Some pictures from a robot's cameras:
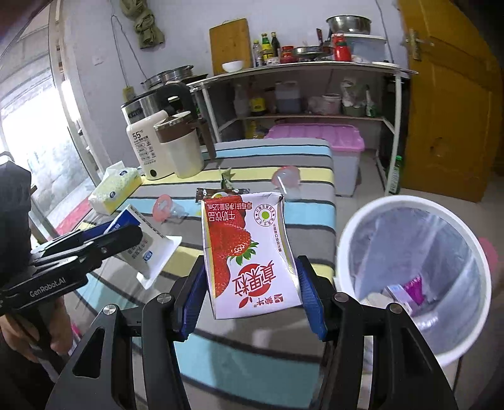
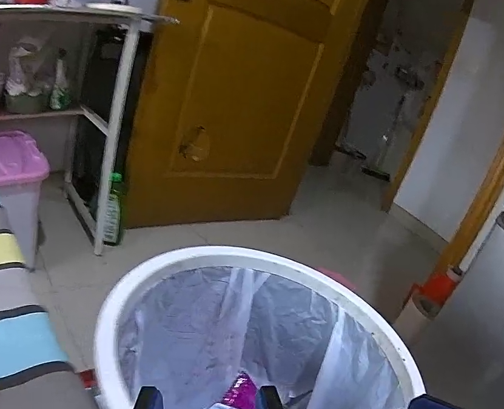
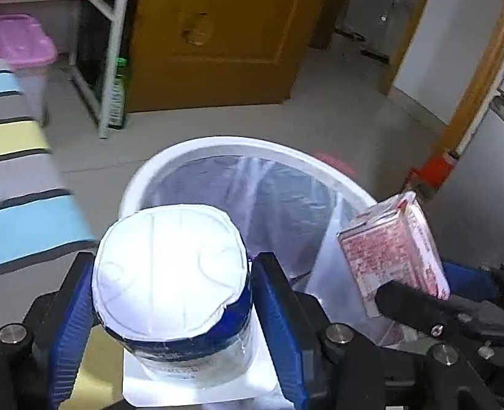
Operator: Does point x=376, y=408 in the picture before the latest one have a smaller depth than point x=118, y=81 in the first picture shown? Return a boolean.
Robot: True
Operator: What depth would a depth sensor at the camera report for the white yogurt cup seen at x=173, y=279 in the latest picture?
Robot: About 10.1 cm.
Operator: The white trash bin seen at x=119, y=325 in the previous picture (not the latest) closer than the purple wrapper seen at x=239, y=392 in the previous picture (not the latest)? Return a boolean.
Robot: True
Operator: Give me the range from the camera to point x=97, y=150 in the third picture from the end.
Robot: About 103.4 cm.
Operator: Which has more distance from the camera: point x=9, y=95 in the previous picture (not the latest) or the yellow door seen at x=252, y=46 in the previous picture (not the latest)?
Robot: The yellow door seen at x=252, y=46 in the previous picture (not the latest).
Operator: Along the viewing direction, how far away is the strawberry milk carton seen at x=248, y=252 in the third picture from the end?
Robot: About 10.7 cm.
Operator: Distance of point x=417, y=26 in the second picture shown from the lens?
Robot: About 291.5 cm.
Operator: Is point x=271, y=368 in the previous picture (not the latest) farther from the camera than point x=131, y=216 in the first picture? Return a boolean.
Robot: True
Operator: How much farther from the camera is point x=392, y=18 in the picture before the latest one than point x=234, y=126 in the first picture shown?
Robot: 160.3 cm.
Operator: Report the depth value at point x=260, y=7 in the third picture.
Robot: About 126.7 cm.
